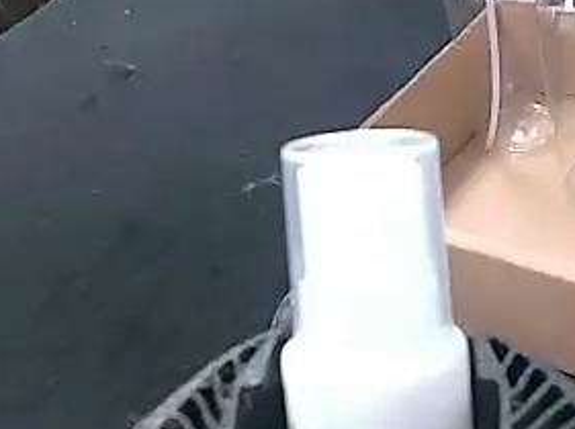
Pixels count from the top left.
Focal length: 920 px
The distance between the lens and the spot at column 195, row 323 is 36.5 cm.
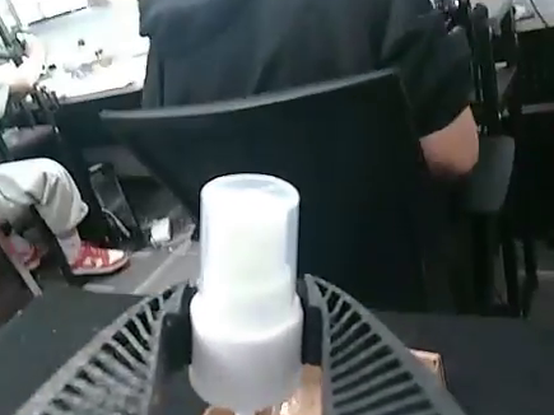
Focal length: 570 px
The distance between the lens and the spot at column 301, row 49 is 65.3 cm.
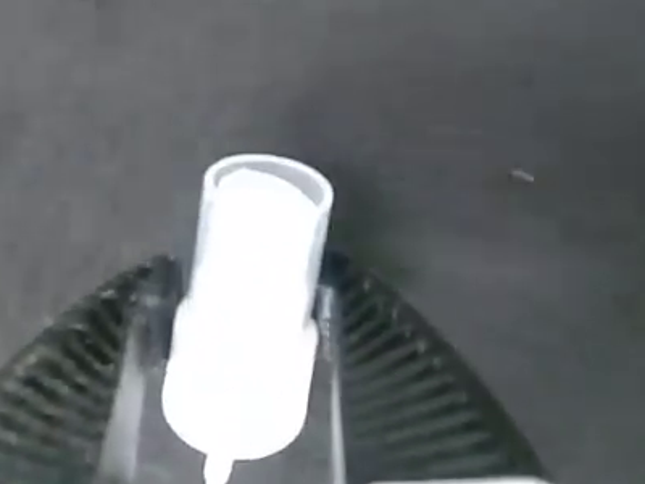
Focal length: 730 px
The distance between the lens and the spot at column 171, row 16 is 10.9 cm.
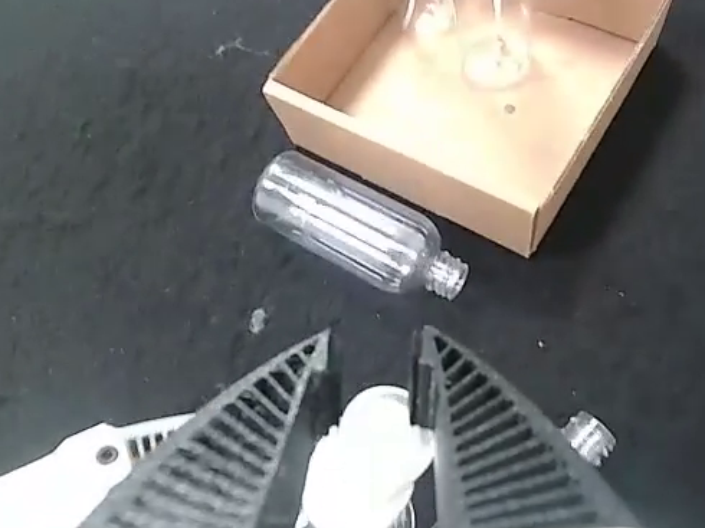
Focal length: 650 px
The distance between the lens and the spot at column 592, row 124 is 27.4 cm.
